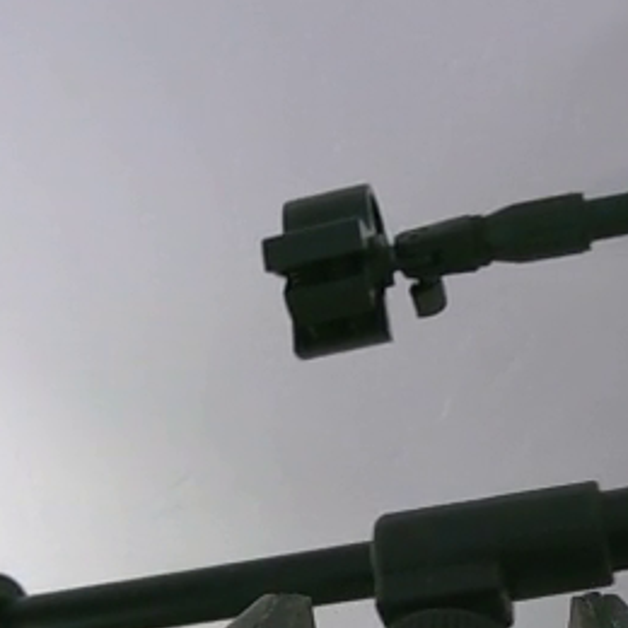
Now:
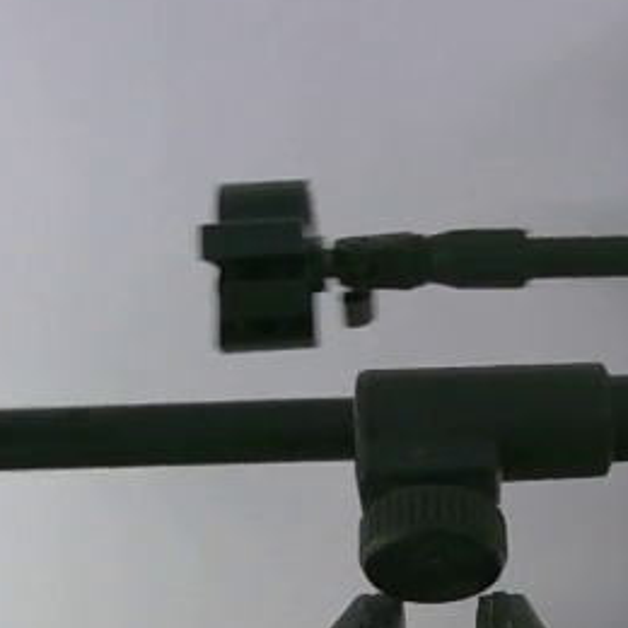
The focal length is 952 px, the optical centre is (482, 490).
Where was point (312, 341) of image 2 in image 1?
[386, 336]
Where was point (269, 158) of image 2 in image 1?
[344, 175]
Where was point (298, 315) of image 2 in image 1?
[366, 312]
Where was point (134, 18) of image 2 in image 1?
[203, 66]
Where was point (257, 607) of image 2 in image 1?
hidden
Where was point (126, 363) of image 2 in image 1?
[240, 392]
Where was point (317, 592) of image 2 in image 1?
hidden
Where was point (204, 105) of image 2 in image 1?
[277, 135]
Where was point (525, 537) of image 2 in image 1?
out of view
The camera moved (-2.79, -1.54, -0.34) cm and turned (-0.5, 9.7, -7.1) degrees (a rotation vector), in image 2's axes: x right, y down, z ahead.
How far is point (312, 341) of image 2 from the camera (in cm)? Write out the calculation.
Match in image 1: (386, 336)
Lens distortion: small
Corrected for the turn = (386, 336) rotated by (0.5, -9.7, 7.1) degrees = (240, 301)
Shift in x = 240 - 312 = -72 px
Pixels from centre = 240 - 482 = -242 px
Depth = (focal length * move right - pixels from centre * move ahead) / shift = (952 * (-2.79) - (-242) * (-0.34)) / (-72) = (-2656.08 - 82.28) / (-72) = -2738.36 / (-72) = 38.0 cm
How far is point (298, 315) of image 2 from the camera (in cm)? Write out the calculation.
Match in image 1: (366, 312)
Lens distortion: small
Corrected for the turn = (366, 312) rotated by (0.5, -9.7, 7.1) degrees = (222, 274)
Shift in x = 222 - 298 = -76 px
Pixels from centre = 222 - 482 = -260 px
Depth = (focal length * move right - pixels from centre * move ahead) / shift = (952 * (-2.79) - (-260) * (-0.34)) / (-76) = (-2656.08 - 88.4) / (-76) = -2744.48 / (-76) = 36.1 cm
